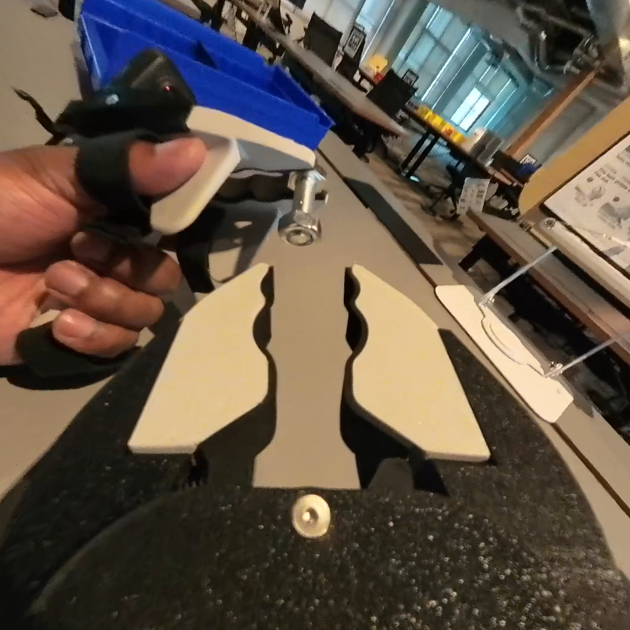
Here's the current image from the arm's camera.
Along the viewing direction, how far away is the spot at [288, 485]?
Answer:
20.6 centimeters.
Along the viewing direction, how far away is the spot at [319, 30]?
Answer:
344.3 centimeters.
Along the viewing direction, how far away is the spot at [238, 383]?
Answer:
7.5 centimeters.
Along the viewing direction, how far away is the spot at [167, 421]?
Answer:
6.7 centimeters.
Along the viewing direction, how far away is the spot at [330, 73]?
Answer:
272.1 centimeters.
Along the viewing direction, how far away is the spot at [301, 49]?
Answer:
282.3 centimeters.
